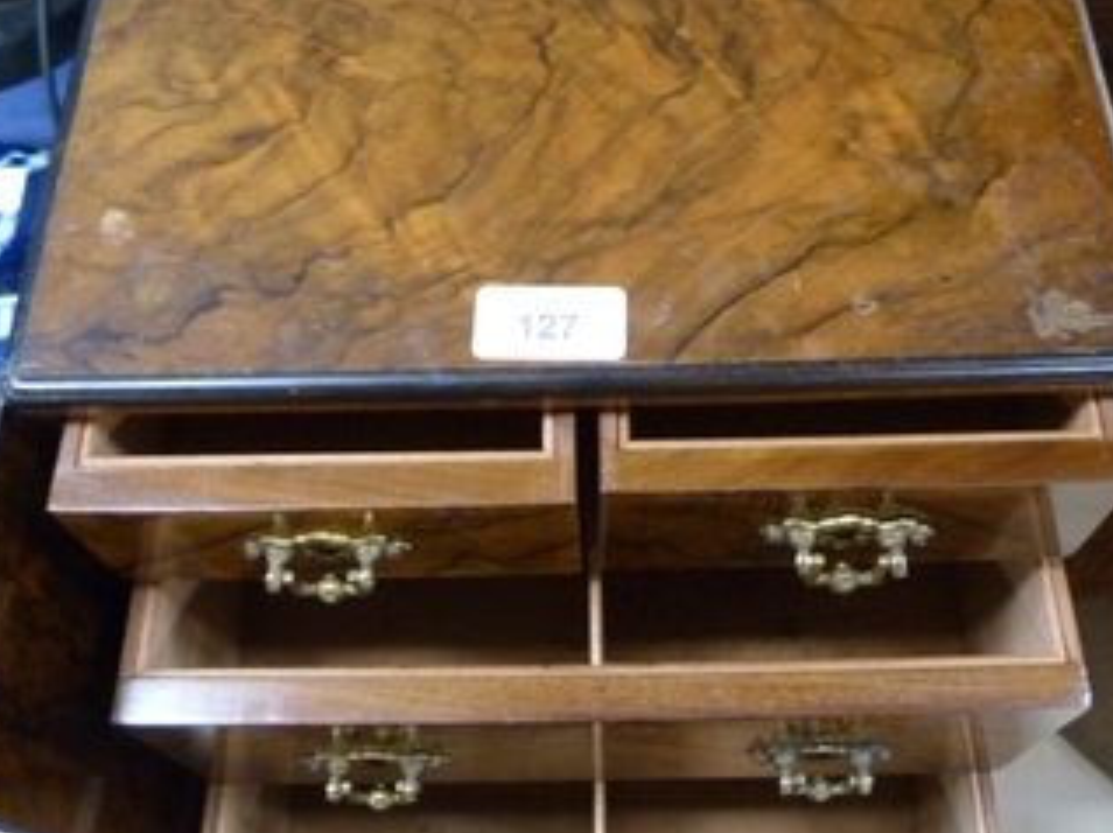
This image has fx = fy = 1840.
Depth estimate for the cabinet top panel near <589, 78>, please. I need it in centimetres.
It's roughly 54 centimetres from the lens.
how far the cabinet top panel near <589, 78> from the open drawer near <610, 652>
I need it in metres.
Looks like 0.20 metres.
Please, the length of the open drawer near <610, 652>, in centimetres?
About 30 centimetres, I think.
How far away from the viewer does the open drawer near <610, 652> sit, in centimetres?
63 centimetres or so.
